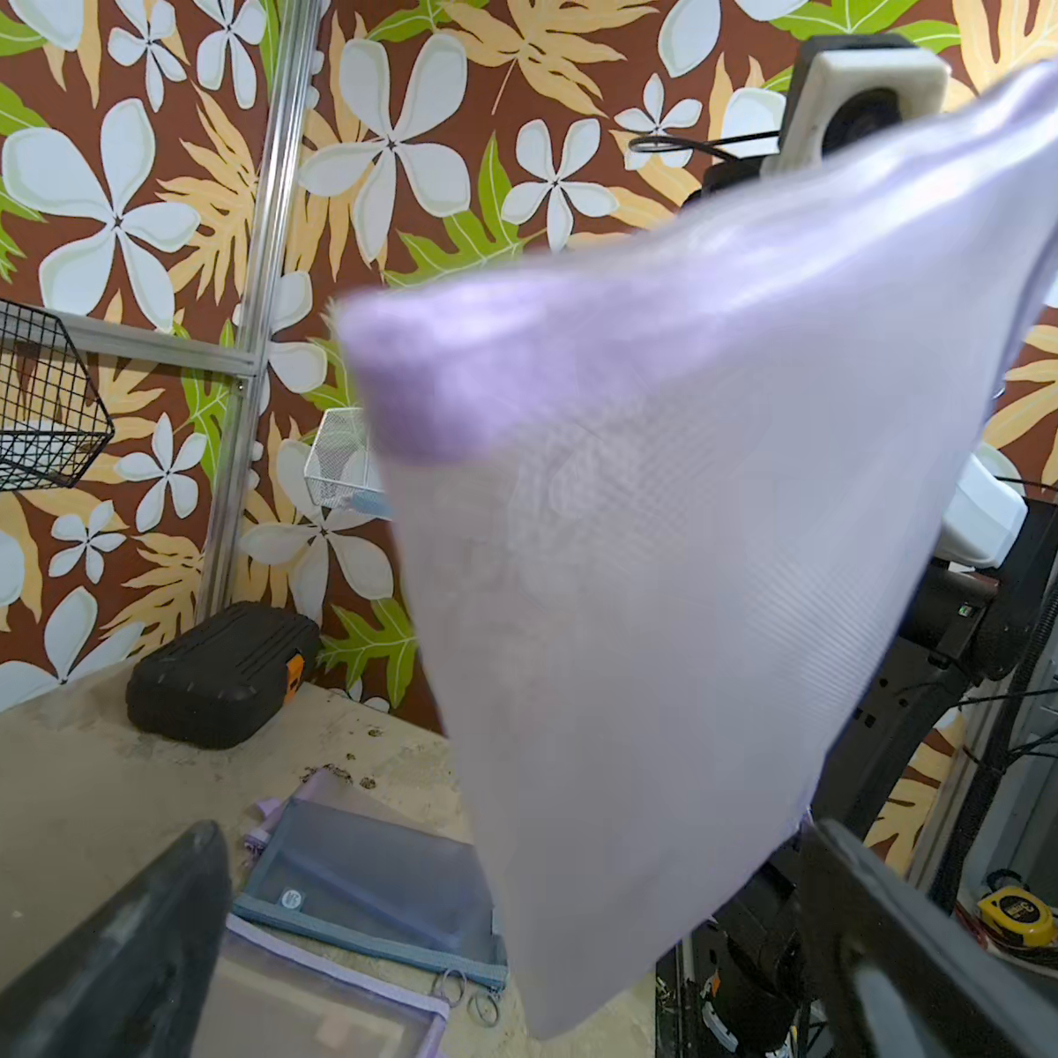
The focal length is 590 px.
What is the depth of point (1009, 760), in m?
0.658
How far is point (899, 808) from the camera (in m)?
0.729
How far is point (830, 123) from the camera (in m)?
0.168
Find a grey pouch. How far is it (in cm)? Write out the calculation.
Position in the image: (374, 887)
Opposite edges: (367, 953), (403, 826)
Apparent span = √((403 − 367)² + (953 − 826)²) = 132 px
Physical span ≈ 12.6 cm
Distance = focal length × physical span / apparent span = 590 × 12.6 / 132 = 56.3 cm
